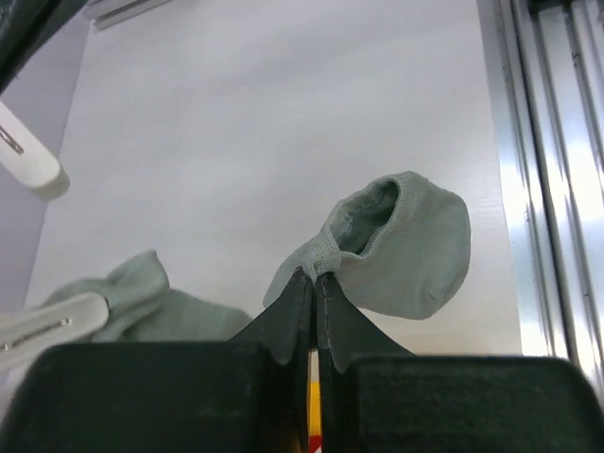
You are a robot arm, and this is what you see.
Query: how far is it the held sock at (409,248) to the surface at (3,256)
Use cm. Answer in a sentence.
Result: The vector from the held sock at (409,248) to the surface at (3,256) has a length of 66.1 centimetres.
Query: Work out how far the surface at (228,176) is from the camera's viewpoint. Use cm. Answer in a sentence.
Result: From the viewpoint of this photo, the surface at (228,176) is 52.3 centimetres away.
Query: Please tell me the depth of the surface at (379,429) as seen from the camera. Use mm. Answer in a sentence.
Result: From the lens, the surface at (379,429) is about 30 millimetres away.
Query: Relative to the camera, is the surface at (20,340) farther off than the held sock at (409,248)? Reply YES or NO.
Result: NO
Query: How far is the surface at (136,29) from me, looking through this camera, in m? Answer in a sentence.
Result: The z-distance from the camera to the surface at (136,29) is 0.706 metres.
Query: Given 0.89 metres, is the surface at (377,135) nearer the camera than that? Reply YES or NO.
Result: YES
